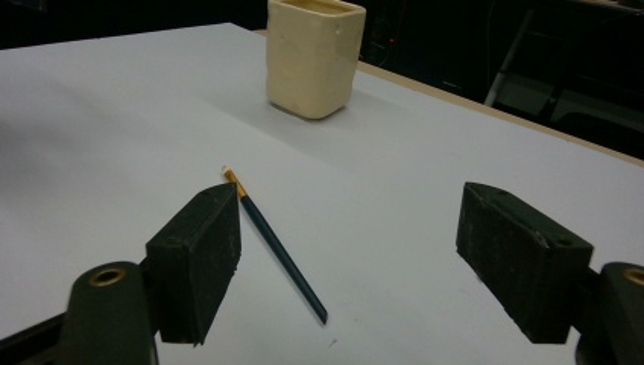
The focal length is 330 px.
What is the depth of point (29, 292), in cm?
17.2
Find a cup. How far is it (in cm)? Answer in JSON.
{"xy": [316, 26], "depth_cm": 29.4}
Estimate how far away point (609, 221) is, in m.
0.281
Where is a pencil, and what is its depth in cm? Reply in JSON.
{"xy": [251, 209], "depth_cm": 23.3}
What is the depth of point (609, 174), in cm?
34.7
